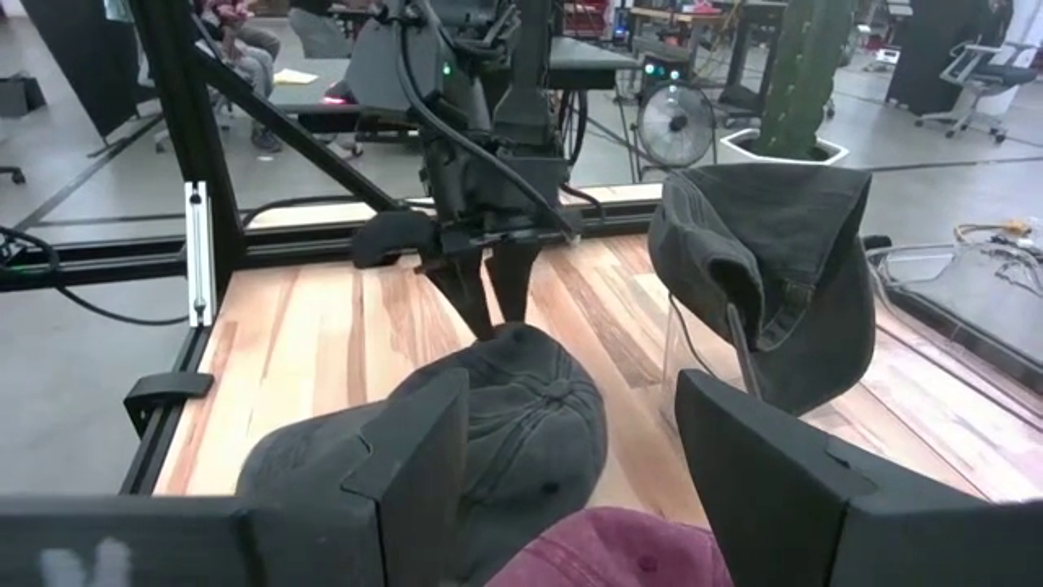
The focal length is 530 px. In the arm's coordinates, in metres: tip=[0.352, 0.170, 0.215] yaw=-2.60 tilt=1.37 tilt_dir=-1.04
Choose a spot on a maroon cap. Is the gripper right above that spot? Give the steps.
Maroon cap: at (613, 547)
Spot straight below the gripper: below the picture
Error right in the picture ≈ 0.040 m
Error up in the picture ≈ 0.064 m
Picture right, in the arm's axes = (cos(yaw), sin(yaw)) = (cos(-2.60), sin(-2.60)) = (-0.857, -0.516)
Picture up, in the arm's axes = (-sin(yaw), cos(yaw)) = (0.516, -0.857)
Move = error right · picture right + error up · picture up = 0.040 · (-0.857, -0.516) + 0.064 · (0.516, -0.857) = (-0.001, -0.075) m
Goal = tip + move = (0.352, 0.170) + (-0.001, -0.075) = (0.351, 0.095) m
Distance to move = √((-0.001)² + (-0.075)²) = 0.075 m
Lined up (within 0.02 m)? 0.075 ≥ 0.02, so no
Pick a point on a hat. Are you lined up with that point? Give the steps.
Hat: at (787, 255)
Spot straight below the gripper: below the picture
Error right in the picture ≈ 0.194 m
Error up in the picture ≈ 0.270 m
Picture right, in the arm's axes = (cos(yaw), sin(yaw)) = (cos(-2.60), sin(-2.60)) = (-0.857, -0.516)
Picture up, in the arm's axes = (-sin(yaw), cos(yaw)) = (0.516, -0.857)
Move = error right · picture right + error up · picture up = 0.194 · (-0.857, -0.516) + 0.270 · (0.516, -0.857) = (-0.027, -0.331) m
Goal = tip + move = (0.352, 0.170) + (-0.027, -0.331) = (0.325, -0.161) m
Distance to move = √((-0.027)² + (-0.331)²) = 0.332 m
Lined up (within 0.02 m)? 0.332 ≥ 0.02, so no
